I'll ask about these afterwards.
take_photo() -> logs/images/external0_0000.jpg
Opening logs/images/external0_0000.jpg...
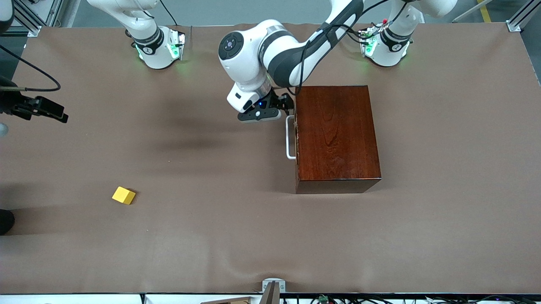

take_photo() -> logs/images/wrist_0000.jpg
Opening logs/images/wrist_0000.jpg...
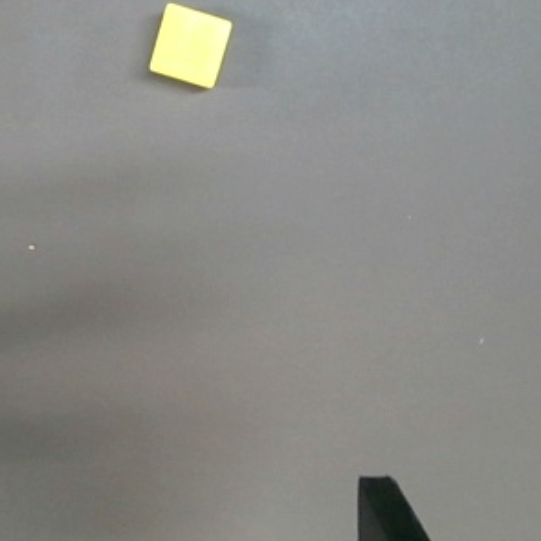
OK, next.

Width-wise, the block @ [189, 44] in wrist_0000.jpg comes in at 0.05 metres.
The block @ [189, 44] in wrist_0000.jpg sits 0.51 metres from the camera.
